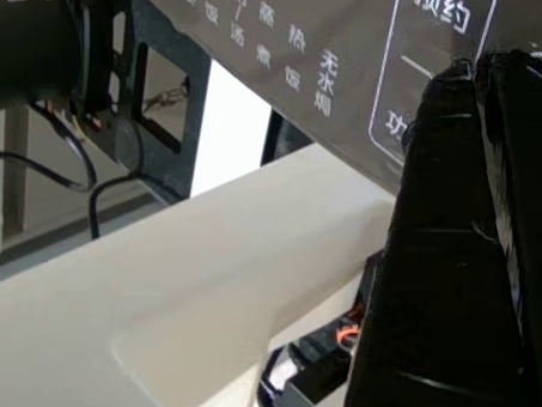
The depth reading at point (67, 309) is 28.6 centimetres.
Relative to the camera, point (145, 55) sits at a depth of 54.0 centimetres.
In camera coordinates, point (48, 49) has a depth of 53.1 centimetres.
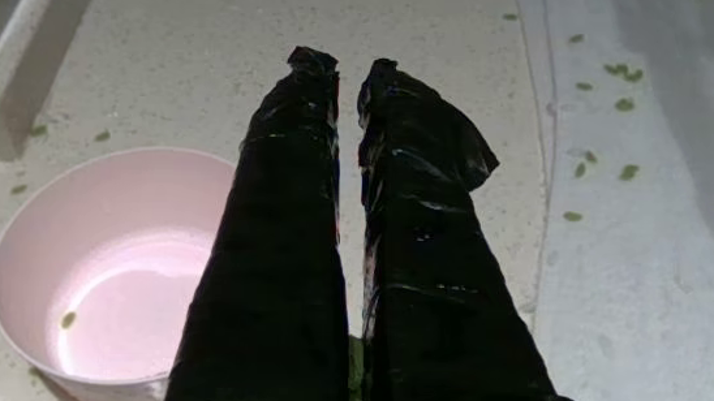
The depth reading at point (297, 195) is 10.7 centimetres.
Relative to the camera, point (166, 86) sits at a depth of 46.3 centimetres.
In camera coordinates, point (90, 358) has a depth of 34.6 centimetres.
